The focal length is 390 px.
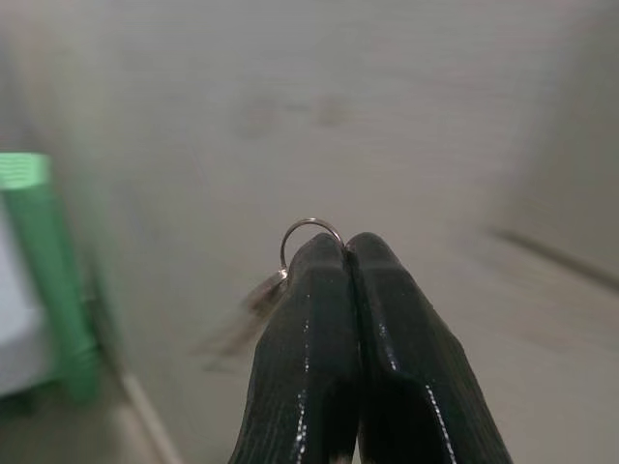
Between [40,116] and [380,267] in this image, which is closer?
[380,267]

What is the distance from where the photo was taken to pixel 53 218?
886mm

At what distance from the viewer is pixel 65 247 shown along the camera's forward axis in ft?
2.99

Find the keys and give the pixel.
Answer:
(311,230)

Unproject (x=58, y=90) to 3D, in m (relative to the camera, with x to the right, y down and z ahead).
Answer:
(-0.573, -0.316, 0.886)

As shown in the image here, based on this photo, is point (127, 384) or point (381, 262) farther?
point (127, 384)

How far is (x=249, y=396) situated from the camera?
6.1cm

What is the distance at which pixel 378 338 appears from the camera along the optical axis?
6.2 cm

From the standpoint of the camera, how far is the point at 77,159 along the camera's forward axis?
882 mm

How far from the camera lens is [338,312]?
0.07m

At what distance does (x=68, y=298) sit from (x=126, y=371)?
0.760 ft

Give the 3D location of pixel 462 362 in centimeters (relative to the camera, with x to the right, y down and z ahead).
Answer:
(2.5, 2.2, 6.3)

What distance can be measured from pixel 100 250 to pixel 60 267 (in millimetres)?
123

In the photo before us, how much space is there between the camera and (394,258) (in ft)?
0.27

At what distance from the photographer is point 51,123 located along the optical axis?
0.93 metres

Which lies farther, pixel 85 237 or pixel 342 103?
pixel 85 237

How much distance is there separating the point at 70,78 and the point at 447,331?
1028 mm
